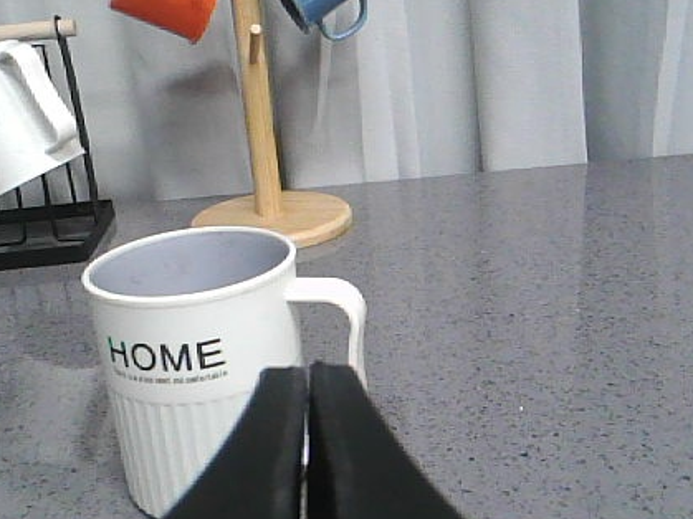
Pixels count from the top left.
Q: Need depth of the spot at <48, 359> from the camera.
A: 46.2 cm
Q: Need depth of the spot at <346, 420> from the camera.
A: 9.5 cm
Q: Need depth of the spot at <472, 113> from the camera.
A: 78.1 cm
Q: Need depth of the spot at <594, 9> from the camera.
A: 75.1 cm
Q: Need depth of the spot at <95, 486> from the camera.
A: 34.7 cm
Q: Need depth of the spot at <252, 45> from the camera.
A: 60.5 cm
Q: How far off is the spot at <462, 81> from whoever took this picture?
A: 77.1 cm
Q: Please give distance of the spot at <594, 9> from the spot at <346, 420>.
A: 73.6 cm
